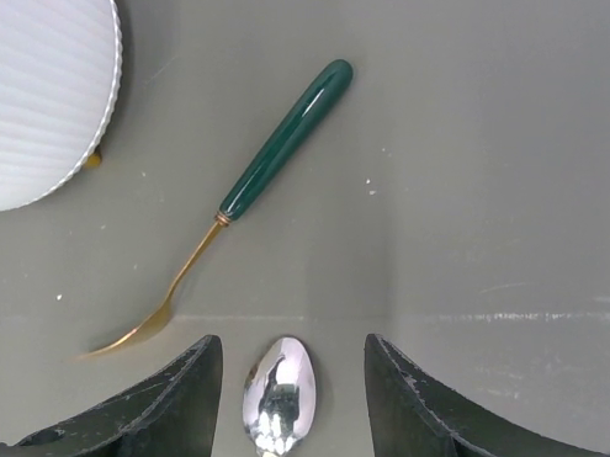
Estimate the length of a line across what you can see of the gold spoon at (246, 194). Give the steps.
Physical size ~ 17.3 cm
Edge pixels: (117, 349), (352, 68)
Apparent size = sqrt((352 - 117)**2 + (349 - 68)**2) = 366 px
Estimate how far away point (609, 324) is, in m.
0.196
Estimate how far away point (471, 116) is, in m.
0.201
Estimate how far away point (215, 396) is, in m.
0.134
